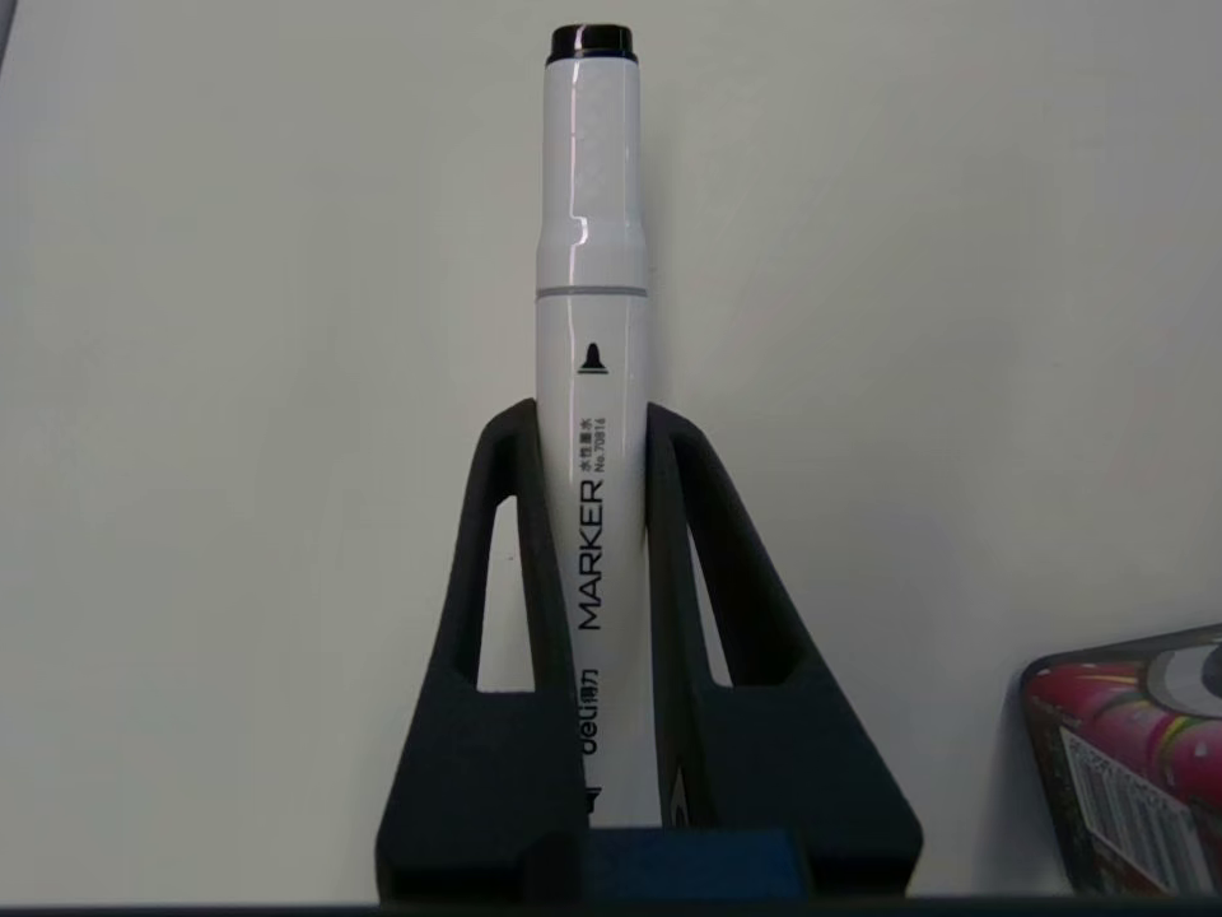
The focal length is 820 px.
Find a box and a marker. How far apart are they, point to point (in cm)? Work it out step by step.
Box: pixel (1193, 763), depth ≈ 9.0 cm
Marker: pixel (591, 320), depth ≈ 11.7 cm
Offset across the image ≈ 8.4 cm
Depth offset = 11.7 − 9.0 = 2.7 cm
Distance = √(offset across the image² + depth offset²) = √(8.4² + 2.7²) = 8.8 cm
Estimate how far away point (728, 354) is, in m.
0.152
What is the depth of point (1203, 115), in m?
0.136
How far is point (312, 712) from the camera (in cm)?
17.0
